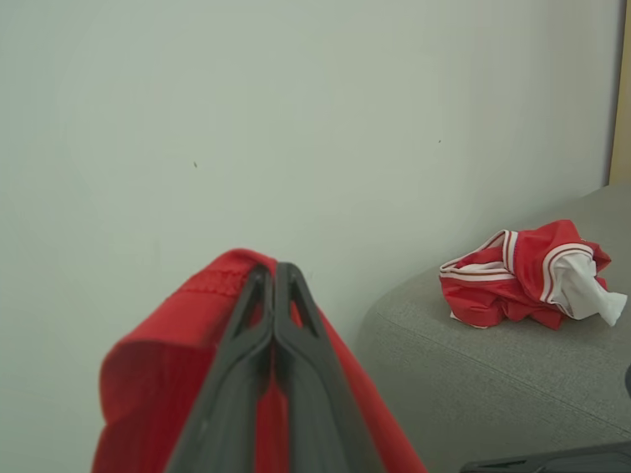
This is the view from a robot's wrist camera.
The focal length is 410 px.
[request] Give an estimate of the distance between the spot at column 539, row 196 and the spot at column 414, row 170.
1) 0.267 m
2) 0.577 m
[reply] 2
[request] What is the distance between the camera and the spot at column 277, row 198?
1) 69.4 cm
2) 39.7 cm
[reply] 1
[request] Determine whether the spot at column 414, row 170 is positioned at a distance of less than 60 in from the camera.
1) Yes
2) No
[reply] 1
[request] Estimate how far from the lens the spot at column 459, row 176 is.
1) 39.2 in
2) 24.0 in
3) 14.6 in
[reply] 1
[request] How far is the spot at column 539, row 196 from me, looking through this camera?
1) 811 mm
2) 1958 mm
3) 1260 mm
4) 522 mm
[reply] 3
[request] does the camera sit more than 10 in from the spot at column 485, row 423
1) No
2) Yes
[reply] 2
